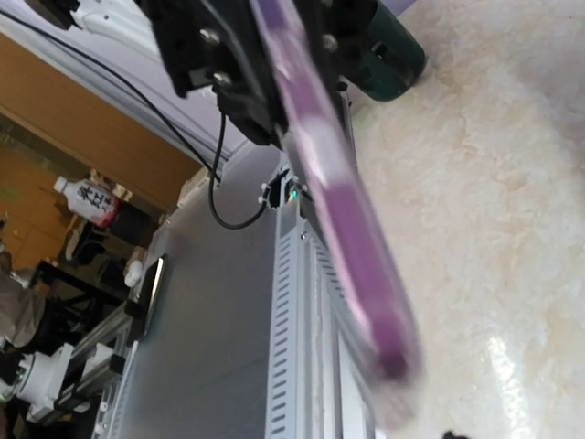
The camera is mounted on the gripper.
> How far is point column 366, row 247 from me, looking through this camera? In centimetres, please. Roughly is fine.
Roughly 9 cm
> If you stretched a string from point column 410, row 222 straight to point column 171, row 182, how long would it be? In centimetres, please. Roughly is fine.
Roughly 142 cm
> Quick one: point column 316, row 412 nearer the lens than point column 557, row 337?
No
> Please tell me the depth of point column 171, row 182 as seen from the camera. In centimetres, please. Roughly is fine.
Roughly 170 cm
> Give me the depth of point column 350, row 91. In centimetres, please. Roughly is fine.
Roughly 60 cm
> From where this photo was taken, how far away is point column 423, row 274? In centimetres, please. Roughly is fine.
Roughly 35 cm
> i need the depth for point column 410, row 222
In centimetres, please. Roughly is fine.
Roughly 39 cm
